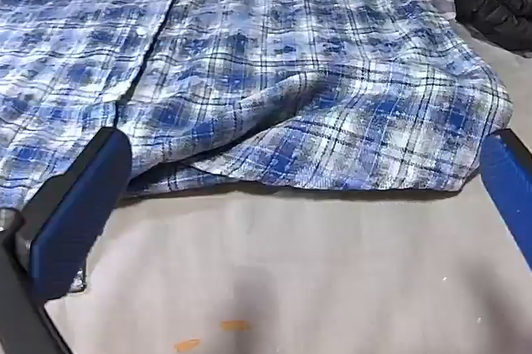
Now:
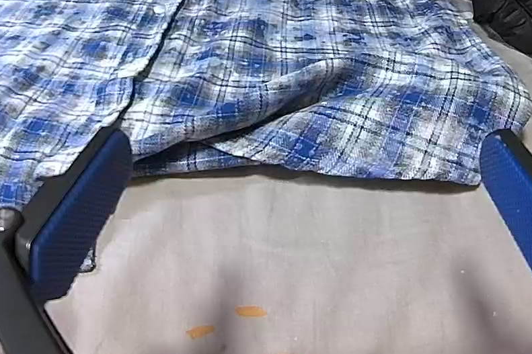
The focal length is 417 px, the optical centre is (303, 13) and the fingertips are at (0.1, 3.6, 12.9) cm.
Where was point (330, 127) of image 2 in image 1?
[304, 142]
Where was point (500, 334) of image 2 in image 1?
[487, 338]
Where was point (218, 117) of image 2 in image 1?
[194, 138]
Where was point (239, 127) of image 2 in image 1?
[216, 146]
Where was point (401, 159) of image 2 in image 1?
[378, 169]
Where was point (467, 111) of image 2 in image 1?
[442, 117]
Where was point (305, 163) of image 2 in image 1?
[281, 178]
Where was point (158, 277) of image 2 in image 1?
[145, 294]
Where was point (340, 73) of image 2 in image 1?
[315, 86]
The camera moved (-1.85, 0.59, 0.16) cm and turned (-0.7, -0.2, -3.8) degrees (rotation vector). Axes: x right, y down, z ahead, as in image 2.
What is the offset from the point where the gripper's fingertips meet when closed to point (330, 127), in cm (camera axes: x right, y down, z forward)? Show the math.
Same point in image 1: (304, 142)
Lens distortion: small
Without the rotation = (304, 142) rotated by (0.7, 0.2, 3.8) degrees = (297, 136)
Disparity in x = 297 − 330 = -33 px
Pixels from centre = 297 − 303 = -6 px
Depth = (focal length × move right − pixels from centre × move ahead) / disparity = (417 × (-1.85) − (-6) × 0.16) / (-33) = (-771.45 − (-0.96)) / (-33) = -770.49 / (-33) = 23.3 cm
Right of the camera ≈ 1.6 cm
Down from the camera ≈ 6.6 cm
From the fingertips = (right, down, depth) − fingertips = (1.6, 6.6, 23.3) − (0.1, 3.6, 12.9) = (1.5, 3.0, 10.4) cm
Between the fingers? no
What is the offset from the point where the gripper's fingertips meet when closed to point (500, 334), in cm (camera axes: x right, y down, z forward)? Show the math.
Same point in image 1: (487, 338)
Lens distortion: too large to triangulate
Depth ≈ 14.2 cm
Right of the camera ≈ 9.8 cm
Down from the camera ≈ 15.9 cm
From the fingertips = (right, down, depth) − fingertips = (9.8, 15.9, 14.2) − (0.1, 3.6, 12.9) = (9.7, 12.3, 1.3) cm
Between the fingers? no
